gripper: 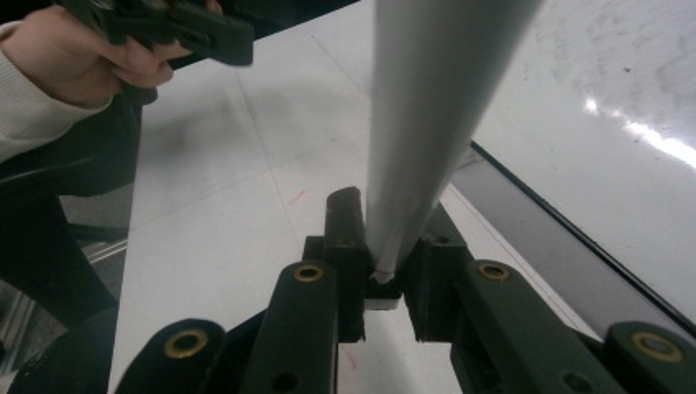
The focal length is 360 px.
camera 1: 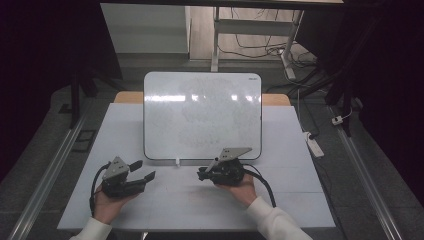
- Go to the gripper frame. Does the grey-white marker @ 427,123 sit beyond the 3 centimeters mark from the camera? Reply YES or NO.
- YES
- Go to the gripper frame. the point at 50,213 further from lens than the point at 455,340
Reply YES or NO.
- YES
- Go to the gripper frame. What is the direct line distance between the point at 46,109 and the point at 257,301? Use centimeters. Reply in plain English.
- Around 21.1 centimeters.
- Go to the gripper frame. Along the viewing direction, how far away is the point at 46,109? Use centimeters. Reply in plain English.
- Looks like 24.8 centimeters.
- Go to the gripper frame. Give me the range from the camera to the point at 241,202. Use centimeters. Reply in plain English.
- Roughly 23.9 centimeters from the viewpoint.
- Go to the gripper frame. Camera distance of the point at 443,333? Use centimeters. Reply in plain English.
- Approximately 7.7 centimeters.
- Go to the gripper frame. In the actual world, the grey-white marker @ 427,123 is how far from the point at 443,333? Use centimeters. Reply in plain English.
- I'd say 5.4 centimeters.
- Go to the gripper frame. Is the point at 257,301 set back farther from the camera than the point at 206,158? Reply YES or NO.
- NO
